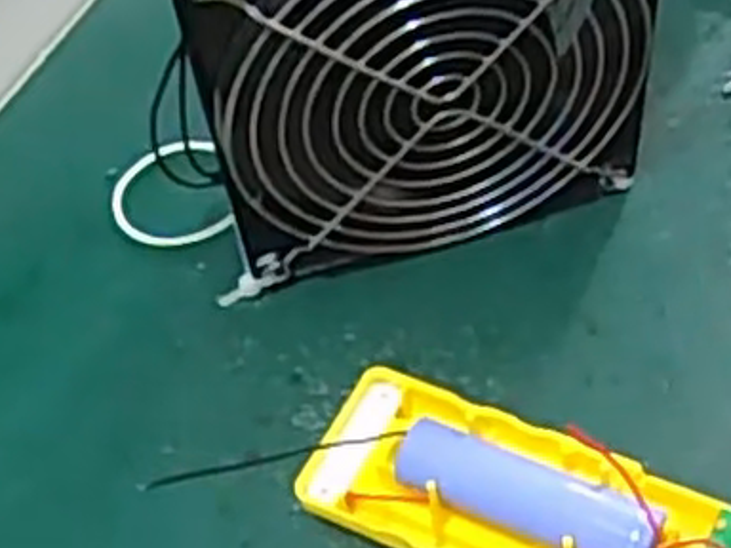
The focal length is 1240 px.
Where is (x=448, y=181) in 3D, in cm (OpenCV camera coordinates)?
(2.4, -2.6, 35.0)

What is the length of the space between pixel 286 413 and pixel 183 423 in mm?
28

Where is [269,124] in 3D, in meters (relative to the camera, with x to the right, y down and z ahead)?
(-0.024, -0.037, 0.316)

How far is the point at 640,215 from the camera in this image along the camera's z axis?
37.1 cm

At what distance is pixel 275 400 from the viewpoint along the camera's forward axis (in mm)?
351

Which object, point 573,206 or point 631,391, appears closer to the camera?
point 631,391

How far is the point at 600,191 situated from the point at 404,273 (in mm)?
66

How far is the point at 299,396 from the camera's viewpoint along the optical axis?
0.349 m

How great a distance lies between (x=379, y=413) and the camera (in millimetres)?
332

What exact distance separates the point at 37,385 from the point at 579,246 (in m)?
0.161

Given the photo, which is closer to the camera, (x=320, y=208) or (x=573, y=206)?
(x=320, y=208)

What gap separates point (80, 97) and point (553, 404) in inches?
7.34

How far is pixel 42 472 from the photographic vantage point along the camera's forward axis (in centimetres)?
34.2

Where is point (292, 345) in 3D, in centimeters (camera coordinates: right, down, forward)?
(-2.1, 2.0, 35.8)

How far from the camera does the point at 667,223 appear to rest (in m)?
0.368

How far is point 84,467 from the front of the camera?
343 millimetres

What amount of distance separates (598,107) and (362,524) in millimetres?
131

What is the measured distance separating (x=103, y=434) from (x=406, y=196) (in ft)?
0.347

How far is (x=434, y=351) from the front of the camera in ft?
1.155

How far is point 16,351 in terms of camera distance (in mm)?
365
